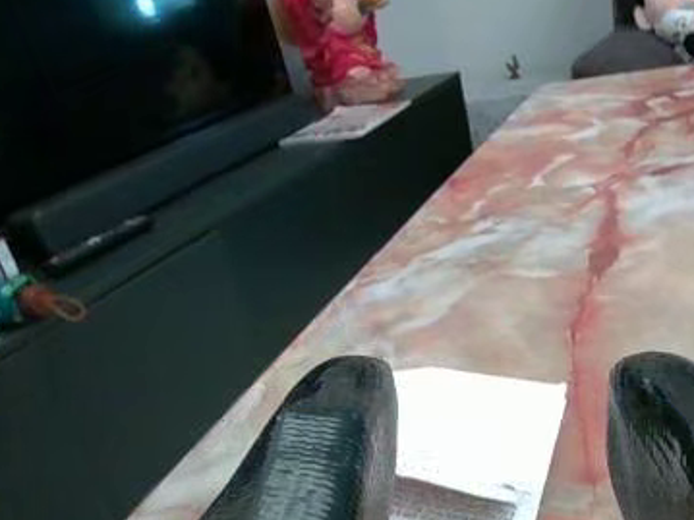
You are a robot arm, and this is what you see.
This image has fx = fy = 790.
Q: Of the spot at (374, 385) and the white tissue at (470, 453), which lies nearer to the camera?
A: the spot at (374, 385)
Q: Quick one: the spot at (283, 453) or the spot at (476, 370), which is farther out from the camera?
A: the spot at (476, 370)
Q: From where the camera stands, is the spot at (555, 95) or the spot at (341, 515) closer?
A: the spot at (341, 515)
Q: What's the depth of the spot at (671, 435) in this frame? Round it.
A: 7 cm
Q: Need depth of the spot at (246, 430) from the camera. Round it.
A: 35 cm
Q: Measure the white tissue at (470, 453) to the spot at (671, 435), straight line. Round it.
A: 19 cm
